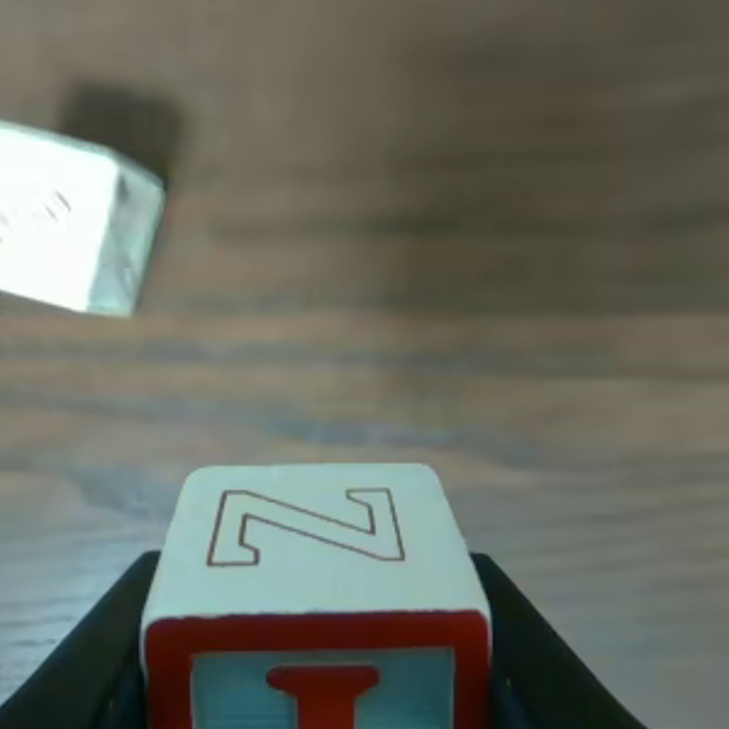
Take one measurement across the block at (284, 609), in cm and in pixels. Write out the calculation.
Physical size ≈ 2.9 cm
Endpoints: (145, 609), (488, 609)
Size in the image = 488 - 145 = 343 px
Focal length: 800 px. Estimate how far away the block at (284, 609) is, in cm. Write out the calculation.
Distance = focal length × physical size / size in the image = 800 × 2.9 / 343 = 6.8 cm
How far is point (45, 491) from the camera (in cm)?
18.5
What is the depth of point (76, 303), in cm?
15.5
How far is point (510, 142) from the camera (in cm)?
17.6
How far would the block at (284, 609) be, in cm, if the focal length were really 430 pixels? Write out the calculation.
Distance = focal length × physical size / size in the image = 430 × 2.9 / 343 = 3.6 cm
